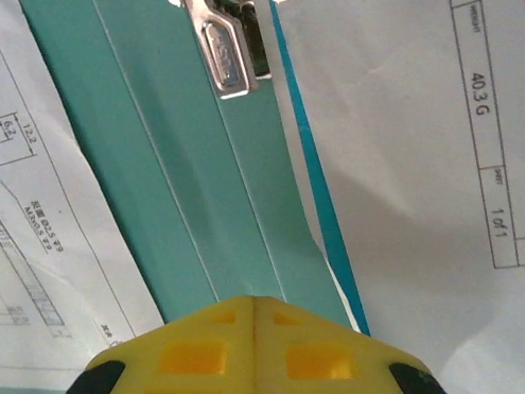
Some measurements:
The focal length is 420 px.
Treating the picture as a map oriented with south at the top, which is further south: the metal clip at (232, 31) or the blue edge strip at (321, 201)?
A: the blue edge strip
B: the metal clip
B
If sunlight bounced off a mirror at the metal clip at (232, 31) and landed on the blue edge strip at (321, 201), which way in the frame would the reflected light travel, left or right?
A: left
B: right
B
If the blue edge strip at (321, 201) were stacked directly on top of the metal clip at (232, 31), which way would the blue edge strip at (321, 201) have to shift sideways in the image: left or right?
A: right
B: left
B
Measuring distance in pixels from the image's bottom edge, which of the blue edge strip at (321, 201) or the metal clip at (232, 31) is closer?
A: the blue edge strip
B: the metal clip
A
